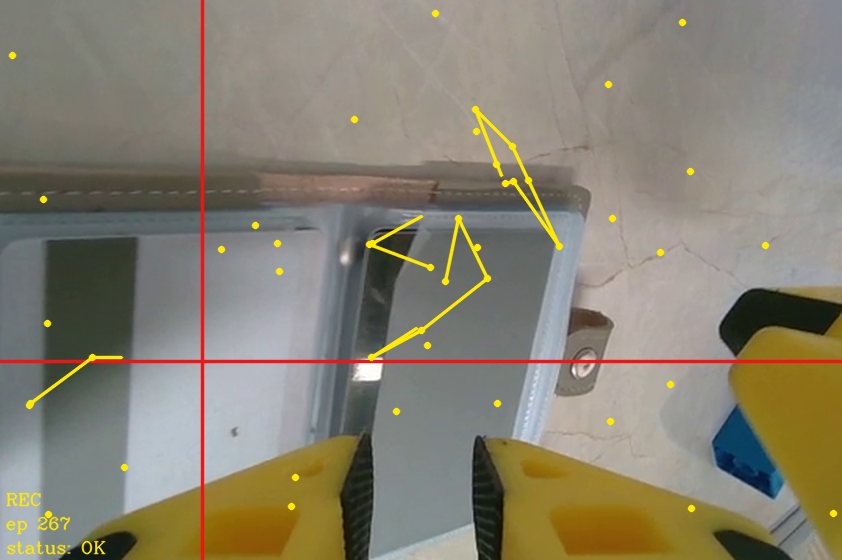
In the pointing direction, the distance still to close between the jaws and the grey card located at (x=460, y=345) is 5.5 cm.
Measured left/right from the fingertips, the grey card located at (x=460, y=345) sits 0.9 cm to the right.
